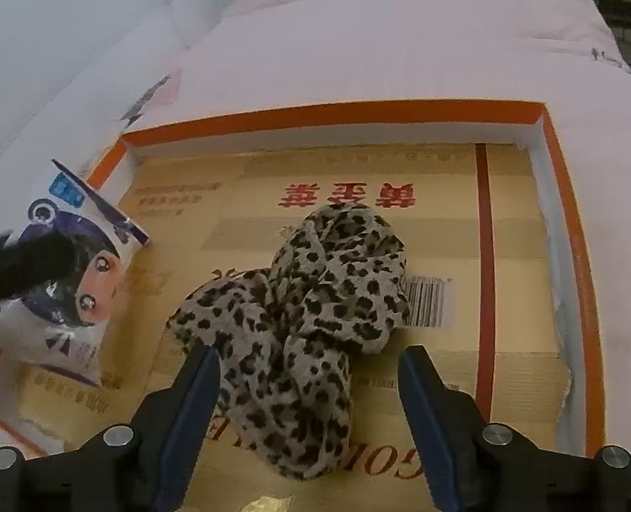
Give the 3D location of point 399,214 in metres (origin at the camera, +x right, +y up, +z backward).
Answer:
(0.043, 0.021, -0.210)

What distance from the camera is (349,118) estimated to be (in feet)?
0.782

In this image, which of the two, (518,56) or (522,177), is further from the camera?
(518,56)

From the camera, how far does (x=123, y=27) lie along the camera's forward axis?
1.389 ft

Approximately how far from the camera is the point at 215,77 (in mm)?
398

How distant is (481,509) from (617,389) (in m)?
0.114

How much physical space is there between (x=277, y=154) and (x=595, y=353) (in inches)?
8.61

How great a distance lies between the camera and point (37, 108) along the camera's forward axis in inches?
12.78

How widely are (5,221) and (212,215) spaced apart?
8.94 inches

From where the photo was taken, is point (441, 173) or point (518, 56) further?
point (518, 56)

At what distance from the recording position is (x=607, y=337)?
0.471ft

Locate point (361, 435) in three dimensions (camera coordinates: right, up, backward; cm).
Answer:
(1.7, -6.8, -14.5)

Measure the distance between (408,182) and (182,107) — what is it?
0.837 ft

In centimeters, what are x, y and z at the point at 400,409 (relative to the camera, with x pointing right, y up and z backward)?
(3.2, -5.8, -14.6)

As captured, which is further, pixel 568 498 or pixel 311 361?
pixel 311 361

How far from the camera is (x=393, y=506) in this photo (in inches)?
4.99

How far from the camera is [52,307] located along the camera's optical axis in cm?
16.7

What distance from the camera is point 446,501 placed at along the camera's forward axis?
0.226ft

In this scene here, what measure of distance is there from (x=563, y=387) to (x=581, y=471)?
3.00 inches

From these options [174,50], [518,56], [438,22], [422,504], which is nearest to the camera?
[422,504]

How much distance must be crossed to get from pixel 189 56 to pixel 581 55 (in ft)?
1.487

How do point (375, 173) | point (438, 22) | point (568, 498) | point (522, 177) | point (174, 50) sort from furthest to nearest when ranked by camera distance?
point (174, 50) → point (438, 22) → point (375, 173) → point (522, 177) → point (568, 498)

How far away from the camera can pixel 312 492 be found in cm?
13.7
